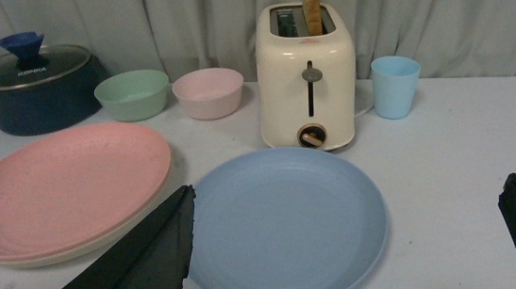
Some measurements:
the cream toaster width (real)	0.125 metres
